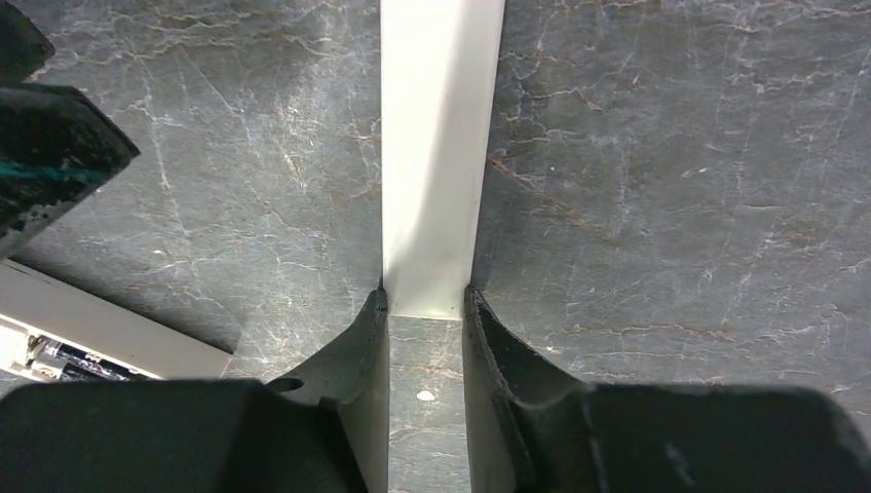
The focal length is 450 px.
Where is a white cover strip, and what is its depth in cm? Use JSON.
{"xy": [440, 33], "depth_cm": 10.7}
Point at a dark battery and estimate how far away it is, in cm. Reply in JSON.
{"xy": [104, 369], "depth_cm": 15.1}
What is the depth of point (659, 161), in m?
0.12
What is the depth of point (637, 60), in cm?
10.9
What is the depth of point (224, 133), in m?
0.13
